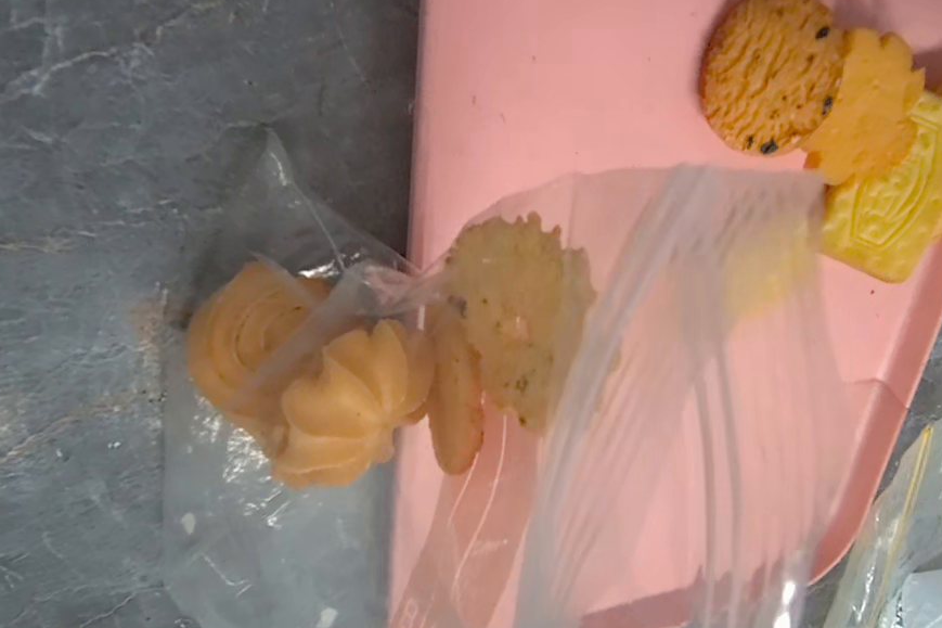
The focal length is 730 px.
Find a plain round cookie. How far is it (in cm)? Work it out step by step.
Location: (774, 53)
Edge pixels: (706, 48), (834, 94)
Span in the image = sqrt((834 - 706)^2 + (94 - 48)^2) = 136 px
Physical span: about 4.0 cm
Distance from the camera = focal length * physical span / span in the image = 730 * 4.0 / 136 = 21.5 cm
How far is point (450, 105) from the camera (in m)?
0.182
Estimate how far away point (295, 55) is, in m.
0.166
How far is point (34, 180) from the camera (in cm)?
15.5
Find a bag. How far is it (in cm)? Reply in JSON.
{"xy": [405, 596], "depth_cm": 24.1}
